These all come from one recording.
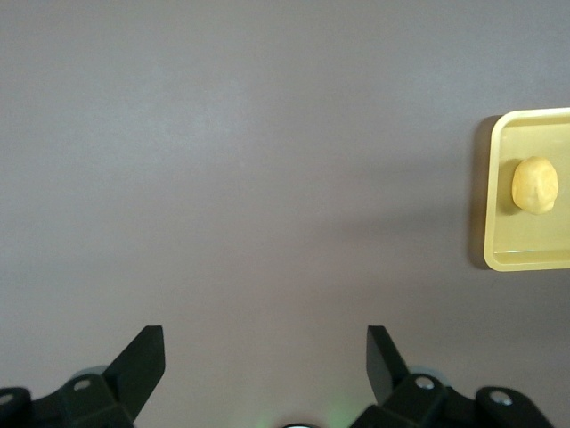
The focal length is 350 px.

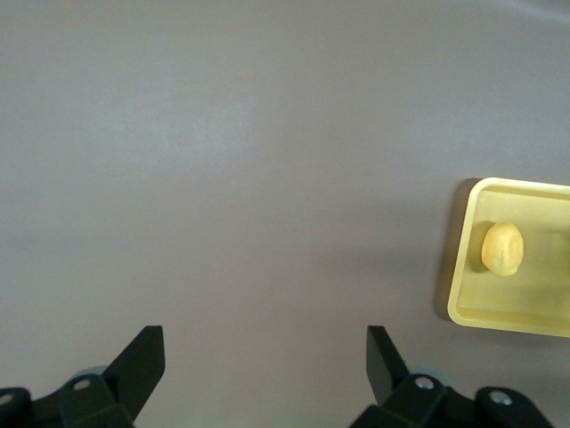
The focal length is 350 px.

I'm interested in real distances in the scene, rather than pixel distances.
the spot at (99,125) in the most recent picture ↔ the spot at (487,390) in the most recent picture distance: 66.4 cm
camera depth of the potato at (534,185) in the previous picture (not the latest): 53.5 cm
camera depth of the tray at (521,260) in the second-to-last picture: 59.0 cm
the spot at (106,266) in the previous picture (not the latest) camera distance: 62.6 cm
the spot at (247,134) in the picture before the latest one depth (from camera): 56.9 cm
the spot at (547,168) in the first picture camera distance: 53.6 cm
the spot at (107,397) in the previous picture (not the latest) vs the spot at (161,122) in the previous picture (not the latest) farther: the spot at (161,122) in the previous picture (not the latest)
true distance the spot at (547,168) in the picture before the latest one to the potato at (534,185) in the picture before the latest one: 3.3 cm
